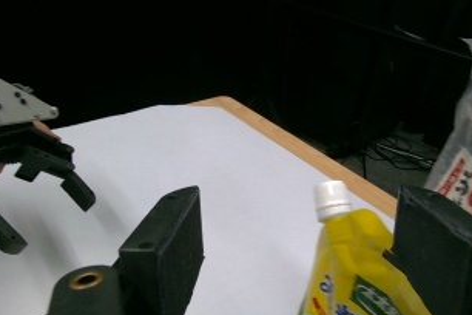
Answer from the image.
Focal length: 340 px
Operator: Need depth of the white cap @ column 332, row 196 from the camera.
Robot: Looks like 19.4 cm.
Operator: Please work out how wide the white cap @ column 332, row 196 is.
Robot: It's about 1.9 cm across.
